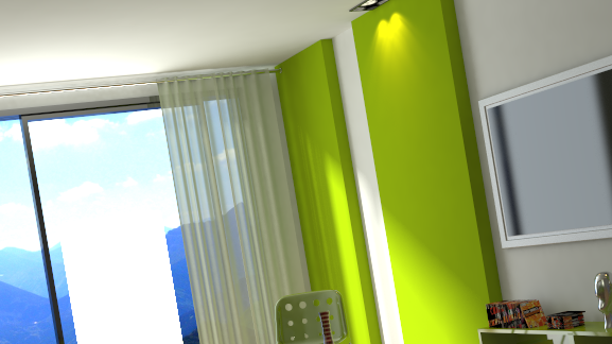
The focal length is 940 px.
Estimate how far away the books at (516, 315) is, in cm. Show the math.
Opposite edges: (487, 315), (544, 313)
True size ≈ 34.1 cm
Size in the image = √((544 - 487)² + (315 - 313)²) = 57 px
Distance from the camera = focal length × true size / size in the image = 940 × 34.1 / 57 = 562.4 cm
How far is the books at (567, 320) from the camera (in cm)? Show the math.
Opposite edges: (546, 320), (584, 319)
True size ≈ 21.3 cm
Size in the image = √((584 - 546)² + (320 - 319)²) = 38 px
Distance from the camera = focal length × true size / size in the image = 940 × 21.3 / 38 = 526.9 cm
